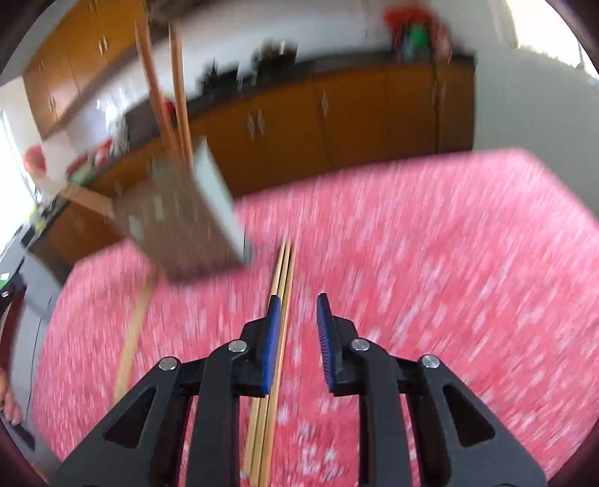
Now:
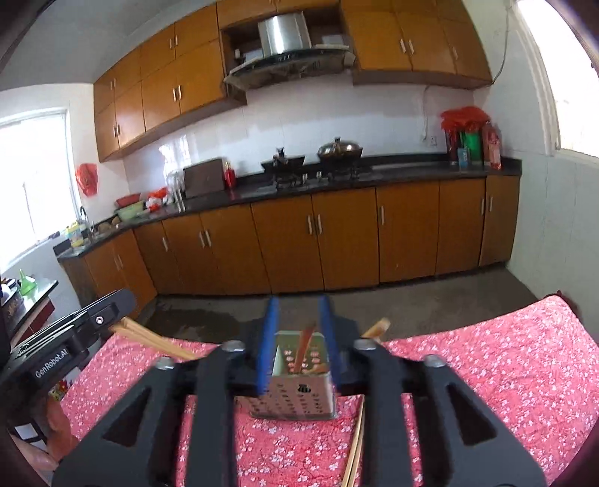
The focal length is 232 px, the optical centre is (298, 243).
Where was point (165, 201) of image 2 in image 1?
[111, 151]
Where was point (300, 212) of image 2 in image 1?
[239, 117]
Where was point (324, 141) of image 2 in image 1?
[257, 45]
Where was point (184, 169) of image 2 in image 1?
[125, 115]
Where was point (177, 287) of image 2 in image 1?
hidden
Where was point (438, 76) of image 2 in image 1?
out of view
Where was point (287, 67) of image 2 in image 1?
out of view
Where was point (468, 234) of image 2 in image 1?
[422, 121]
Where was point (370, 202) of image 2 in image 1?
[309, 95]
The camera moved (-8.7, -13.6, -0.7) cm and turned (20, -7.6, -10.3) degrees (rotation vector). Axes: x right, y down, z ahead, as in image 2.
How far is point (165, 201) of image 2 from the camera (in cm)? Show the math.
Same point in image 1: (111, 151)
Lens distortion: too large to triangulate
Depth by eye ≈ 199.3 cm
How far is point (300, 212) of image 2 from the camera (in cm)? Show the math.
Same point in image 1: (239, 117)
Lens distortion: too large to triangulate
Depth by eye ≈ 138.7 cm
